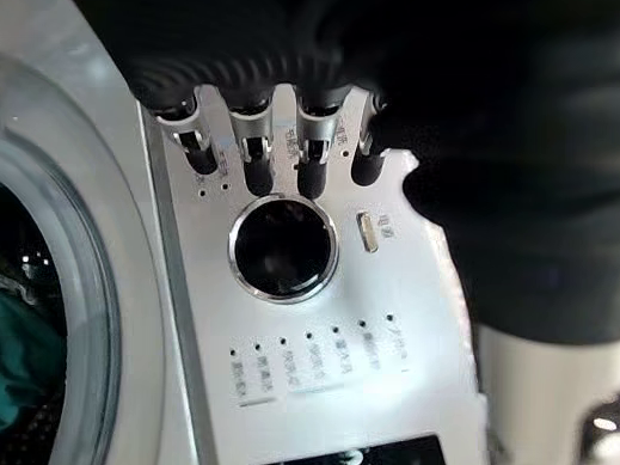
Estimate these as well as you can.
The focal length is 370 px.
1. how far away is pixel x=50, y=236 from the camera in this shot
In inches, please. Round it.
approx. 10 inches
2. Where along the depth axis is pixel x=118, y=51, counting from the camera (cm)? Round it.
approx. 7 centimetres
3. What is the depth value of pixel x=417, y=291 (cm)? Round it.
approx. 21 centimetres
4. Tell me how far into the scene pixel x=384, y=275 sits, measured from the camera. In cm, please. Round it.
approx. 21 centimetres
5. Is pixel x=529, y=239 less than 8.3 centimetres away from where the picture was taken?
yes
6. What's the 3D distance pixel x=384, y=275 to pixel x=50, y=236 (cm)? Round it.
approx. 22 centimetres
